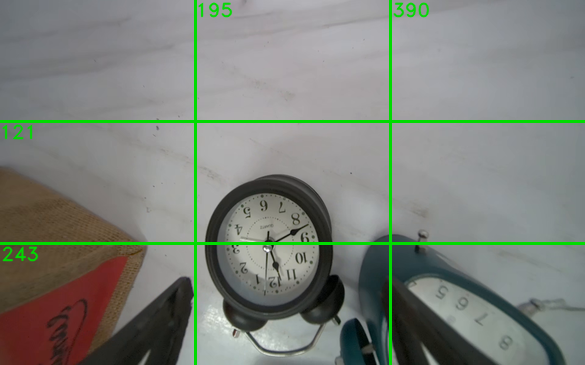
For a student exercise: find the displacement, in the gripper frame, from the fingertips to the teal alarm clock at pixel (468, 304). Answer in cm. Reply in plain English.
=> My fingers reach the teal alarm clock at pixel (468, 304) once I move 9.7 centimetres right, 1.8 centimetres down and 0.7 centimetres forward.
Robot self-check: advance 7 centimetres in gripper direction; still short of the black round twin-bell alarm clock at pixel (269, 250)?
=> nope
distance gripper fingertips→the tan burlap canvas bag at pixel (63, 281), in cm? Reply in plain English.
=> From the end effector fingertips to the tan burlap canvas bag at pixel (63, 281) it is 15.2 centimetres.
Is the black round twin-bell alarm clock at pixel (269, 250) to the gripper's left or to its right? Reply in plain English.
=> To center on the black round twin-bell alarm clock at pixel (269, 250), the arm must translate left.
